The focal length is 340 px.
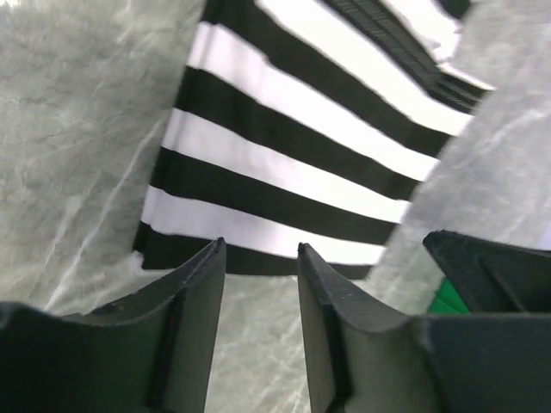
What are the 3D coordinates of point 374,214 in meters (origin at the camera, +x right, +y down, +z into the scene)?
(0.073, 0.004, 0.245)

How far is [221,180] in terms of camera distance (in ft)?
0.558

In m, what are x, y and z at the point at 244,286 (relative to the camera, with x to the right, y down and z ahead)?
(-0.020, 0.053, 0.228)

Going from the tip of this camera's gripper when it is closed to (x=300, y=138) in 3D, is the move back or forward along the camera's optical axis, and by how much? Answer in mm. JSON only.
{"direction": "forward", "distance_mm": 39}

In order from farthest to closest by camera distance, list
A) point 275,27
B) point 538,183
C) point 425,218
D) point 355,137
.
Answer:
point 538,183 → point 425,218 → point 355,137 → point 275,27

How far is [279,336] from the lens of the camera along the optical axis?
0.271m

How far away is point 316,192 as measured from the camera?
20.6 centimetres

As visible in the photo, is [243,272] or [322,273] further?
[243,272]

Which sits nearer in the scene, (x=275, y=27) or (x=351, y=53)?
(x=275, y=27)

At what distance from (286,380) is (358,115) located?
9.30 inches

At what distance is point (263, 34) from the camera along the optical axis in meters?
0.159

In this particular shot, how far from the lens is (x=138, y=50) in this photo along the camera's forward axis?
141 millimetres

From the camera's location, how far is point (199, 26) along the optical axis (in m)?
0.149

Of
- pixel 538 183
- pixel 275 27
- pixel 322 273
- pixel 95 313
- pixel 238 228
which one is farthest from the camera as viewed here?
pixel 538 183

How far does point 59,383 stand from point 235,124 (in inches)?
5.37

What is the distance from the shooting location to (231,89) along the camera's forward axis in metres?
0.154

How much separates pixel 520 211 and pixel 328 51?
0.471 meters

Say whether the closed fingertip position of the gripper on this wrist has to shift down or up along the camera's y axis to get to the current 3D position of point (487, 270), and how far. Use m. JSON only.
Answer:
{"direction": "down", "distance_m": 0.020}

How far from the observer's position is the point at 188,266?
0.361ft

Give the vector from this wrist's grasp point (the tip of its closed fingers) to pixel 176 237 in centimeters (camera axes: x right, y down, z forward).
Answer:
(-4.2, -0.3, 1.6)

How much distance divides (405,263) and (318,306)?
0.981 ft

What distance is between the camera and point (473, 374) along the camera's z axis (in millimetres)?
30

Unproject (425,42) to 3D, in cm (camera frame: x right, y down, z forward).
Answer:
(9.8, -10.7, 21.5)

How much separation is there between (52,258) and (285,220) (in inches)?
4.67

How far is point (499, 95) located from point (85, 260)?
383mm

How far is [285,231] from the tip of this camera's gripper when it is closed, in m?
0.054

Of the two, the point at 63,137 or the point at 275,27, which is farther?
the point at 275,27
